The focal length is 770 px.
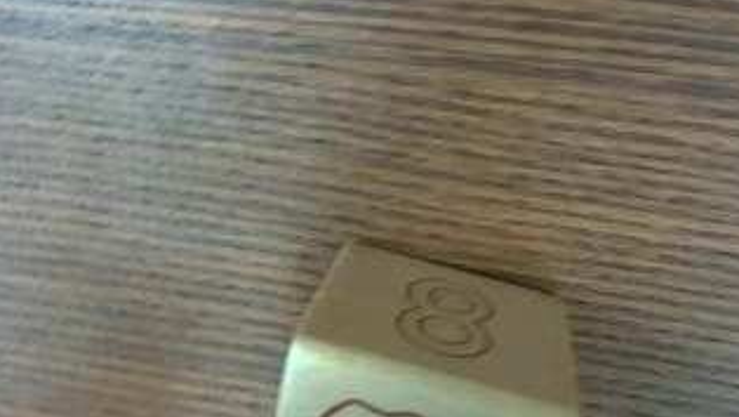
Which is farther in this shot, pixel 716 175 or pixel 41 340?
pixel 41 340

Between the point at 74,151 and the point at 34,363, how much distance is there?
1.44 inches

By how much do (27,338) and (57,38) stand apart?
47mm

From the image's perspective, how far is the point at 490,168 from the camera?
0.099m

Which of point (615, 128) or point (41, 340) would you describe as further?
point (41, 340)

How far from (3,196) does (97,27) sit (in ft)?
0.100

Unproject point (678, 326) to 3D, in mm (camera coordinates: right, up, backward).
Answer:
(41, -16, -101)

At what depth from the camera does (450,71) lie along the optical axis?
9.6 cm

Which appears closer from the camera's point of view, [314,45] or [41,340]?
[314,45]

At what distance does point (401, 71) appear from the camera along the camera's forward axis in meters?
0.097

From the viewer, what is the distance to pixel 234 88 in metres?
0.101

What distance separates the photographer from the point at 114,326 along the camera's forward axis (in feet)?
0.382

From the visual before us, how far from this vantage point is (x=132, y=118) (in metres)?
0.105

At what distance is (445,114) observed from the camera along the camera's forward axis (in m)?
0.098

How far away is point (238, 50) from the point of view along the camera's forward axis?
0.100 metres

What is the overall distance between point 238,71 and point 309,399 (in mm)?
45

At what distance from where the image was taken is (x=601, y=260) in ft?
0.327

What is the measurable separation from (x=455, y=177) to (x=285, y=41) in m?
0.028

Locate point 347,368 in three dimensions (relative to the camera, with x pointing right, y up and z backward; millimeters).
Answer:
(-2, -16, -77)

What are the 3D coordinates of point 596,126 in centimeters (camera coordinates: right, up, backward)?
(2.8, 1.0, -9.5)

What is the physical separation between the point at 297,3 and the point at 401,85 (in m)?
0.017
